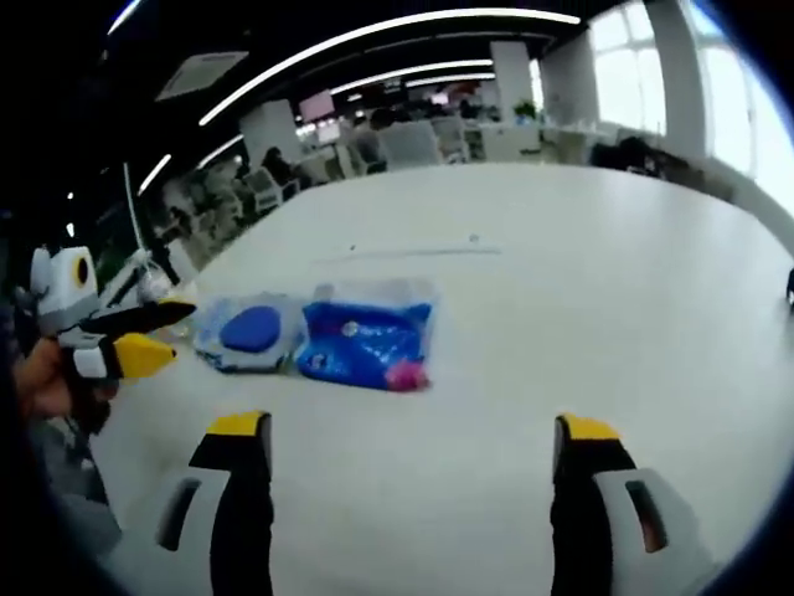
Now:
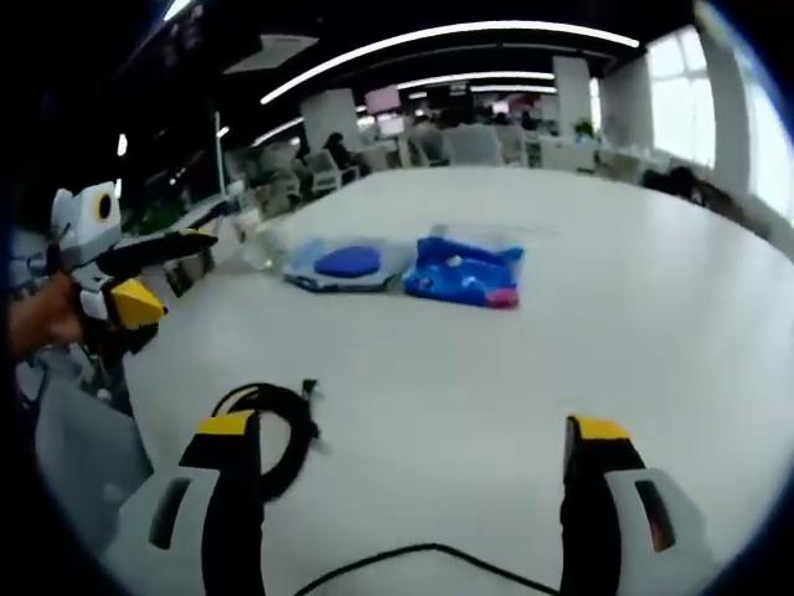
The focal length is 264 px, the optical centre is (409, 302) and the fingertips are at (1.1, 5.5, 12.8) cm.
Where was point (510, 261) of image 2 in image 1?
[417, 322]
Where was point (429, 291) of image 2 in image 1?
[324, 372]
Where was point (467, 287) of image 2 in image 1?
[364, 366]
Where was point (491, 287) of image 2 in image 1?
[393, 364]
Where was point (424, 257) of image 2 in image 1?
[316, 326]
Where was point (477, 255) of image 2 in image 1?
[376, 317]
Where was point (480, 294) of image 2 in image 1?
[380, 375]
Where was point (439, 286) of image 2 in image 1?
[335, 364]
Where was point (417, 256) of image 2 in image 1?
[307, 326]
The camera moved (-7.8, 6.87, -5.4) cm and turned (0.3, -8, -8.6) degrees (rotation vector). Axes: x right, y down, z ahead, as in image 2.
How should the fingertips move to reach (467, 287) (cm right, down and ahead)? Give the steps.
In image 1: (364, 366)
Lens distortion: small
Corrected for the turn = (364, 366) rotated by (-0.3, 8, 8.6) degrees = (392, 362)
Disparity in x = 392 - 467 = -75 px
Pixels from centre = 392 - 409 = -17 px
Depth = (focal length * move right - pixels from centre * move ahead) / disparity = (264 * (-7.8) - (-17) * (-5.4)) / (-75) = (-2059.2 - 91.8) / (-75) = -2151 / (-75) = 28.7 cm
Right of the camera = (x - centre x) * depth / focal length = (467 - 409) * 28.7 / 264 = 6.3 cm
Down from the camera = (y - centre y) * depth / focal length = (287 - 302) * 28.7 / 264 = -1.6 cm
From the fingertips = (right, down, depth) - fingertips = (6.3, -1.6, 28.7) - (1.1, 5.5, 12.8) = (5.2, -7.1, 15.9) cm
Would closing now pinch that exact spot? no
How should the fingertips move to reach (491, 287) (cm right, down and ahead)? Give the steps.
In image 1: (393, 364)
Lens distortion: small
Corrected for the turn = (393, 364) rotated by (-0.3, 8, 8.6) degrees = (421, 365)
Disparity in y = 365 - 287 = 78 px
Pixels from centre = 365 - 302 = 63 px
Depth = (focal length * move down - pixels from centre * move ahead) / disparity = (264 * 6.87 - 63 * (-5.4)) / 78 = (1813.68 - (-340.2)) / 78 = 2153.88 / 78 = 27.6 cm
Right of the camera ~ 9.0 cm
Down from the camera ~ -1.6 cm
From the fingertips = (right, down, depth) - fingertips = (9.0, -1.6, 27.6) - (1.1, 5.5, 12.8) = (7.9, -7.1, 14.8) cm
Would closing now pinch that exact spot? no
